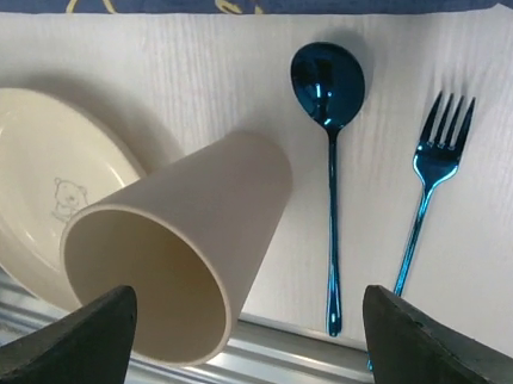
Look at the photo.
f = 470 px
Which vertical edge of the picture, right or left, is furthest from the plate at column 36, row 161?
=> Right
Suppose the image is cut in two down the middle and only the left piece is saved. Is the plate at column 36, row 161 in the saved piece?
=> Yes
